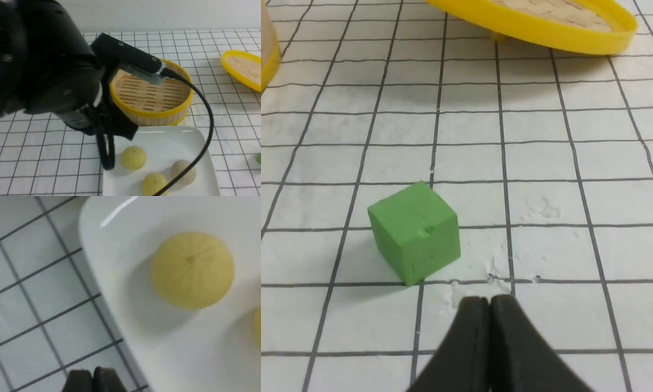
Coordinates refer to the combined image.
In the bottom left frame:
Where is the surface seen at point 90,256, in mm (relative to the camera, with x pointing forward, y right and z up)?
(319, -31, 29)

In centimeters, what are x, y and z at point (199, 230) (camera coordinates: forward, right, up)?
(32.0, 5.1, 4.8)

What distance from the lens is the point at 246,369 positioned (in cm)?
31.3

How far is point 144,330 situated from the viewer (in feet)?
1.043

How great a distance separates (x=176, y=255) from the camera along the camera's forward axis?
0.287 metres

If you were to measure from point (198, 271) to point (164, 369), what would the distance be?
0.273ft

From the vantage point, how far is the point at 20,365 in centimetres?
34.1

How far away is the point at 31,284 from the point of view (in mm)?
343

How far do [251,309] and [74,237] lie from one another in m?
0.149

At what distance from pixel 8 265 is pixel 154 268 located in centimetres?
13.0

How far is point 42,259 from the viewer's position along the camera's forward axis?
34.3cm

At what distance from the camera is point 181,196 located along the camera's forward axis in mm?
322

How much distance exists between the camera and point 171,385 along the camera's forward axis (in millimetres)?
312

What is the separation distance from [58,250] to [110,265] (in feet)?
0.172

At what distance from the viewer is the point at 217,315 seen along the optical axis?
1.037ft

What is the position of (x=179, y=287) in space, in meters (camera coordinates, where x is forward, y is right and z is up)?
(0.285, 0.033, 0.005)

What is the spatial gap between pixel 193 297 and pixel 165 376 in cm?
6.8

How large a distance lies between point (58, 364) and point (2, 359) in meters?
0.050
